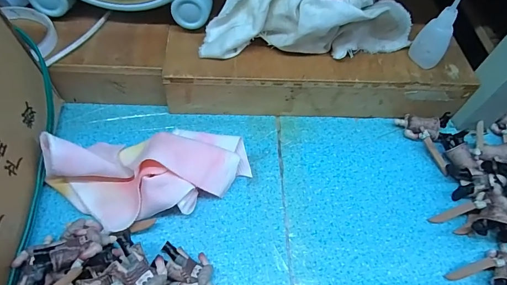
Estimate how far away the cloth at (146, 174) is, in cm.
32.4
